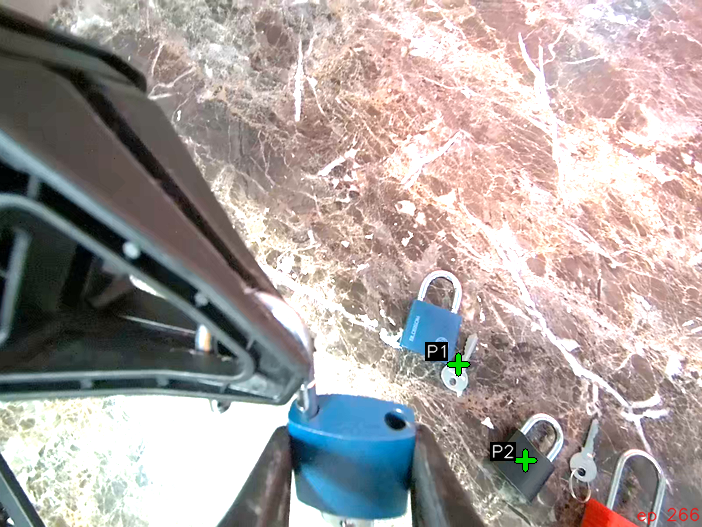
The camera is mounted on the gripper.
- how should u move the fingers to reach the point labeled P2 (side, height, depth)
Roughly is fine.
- Right: 12 cm, down: 10 cm, forward: 6 cm.
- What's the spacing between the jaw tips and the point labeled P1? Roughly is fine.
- 15 cm.
